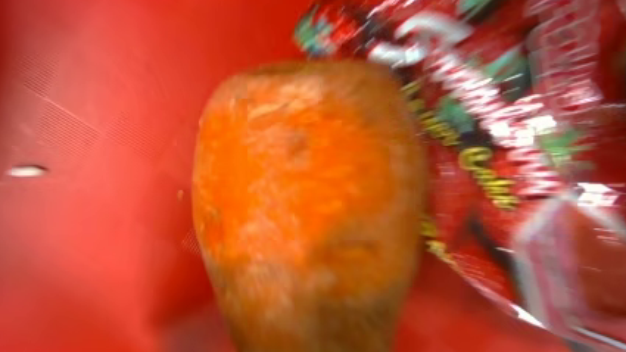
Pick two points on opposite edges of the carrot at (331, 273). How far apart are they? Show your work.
Actual size: about 3.3 cm
Endpoints: (209, 273), (414, 273)
Apparent size = 414 - 209 = 205 px
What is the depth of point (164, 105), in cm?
9.7
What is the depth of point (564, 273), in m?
0.098
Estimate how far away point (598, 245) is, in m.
0.099
